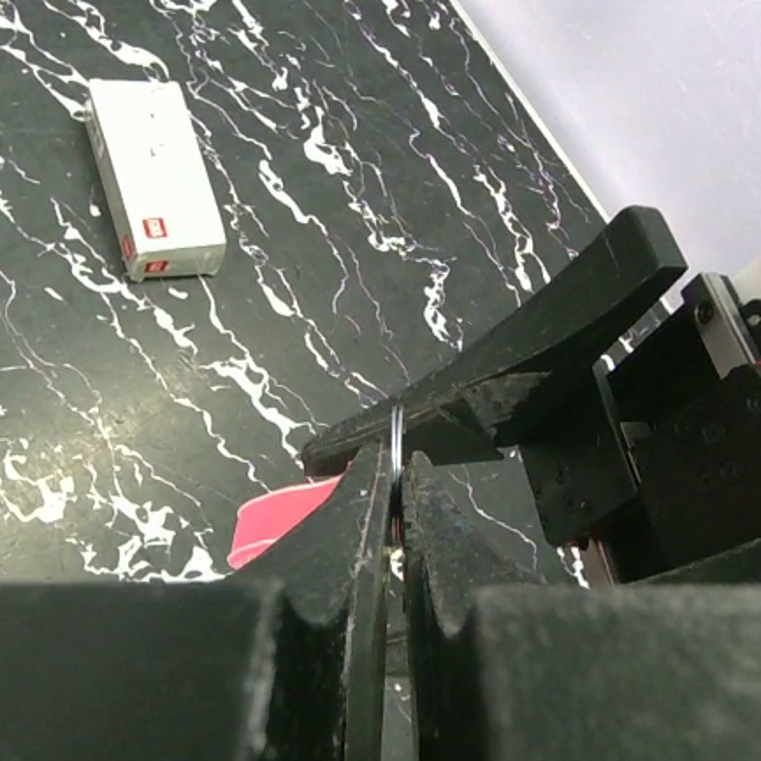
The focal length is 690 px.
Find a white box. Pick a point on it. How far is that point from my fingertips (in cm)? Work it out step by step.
Where the fingertips would meet: at (395, 456), depth ≈ 14.9 cm
White box: at (144, 144), depth ≈ 39.9 cm
Ahead = object depth - fingertip depth = 39.9 - 14.9 = 25.0 cm
Right of the fingertips ≈ -14.9 cm
Down from the fingertips ≈ -14.9 cm
Distance = sqrt(ahead^2 + right^2 + down^2) = sqrt(25.0^2 + (-14.9)^2 + (-14.9)^2) = 32.7 cm
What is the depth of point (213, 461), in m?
0.402
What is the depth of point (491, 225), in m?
0.579
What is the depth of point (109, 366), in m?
0.387
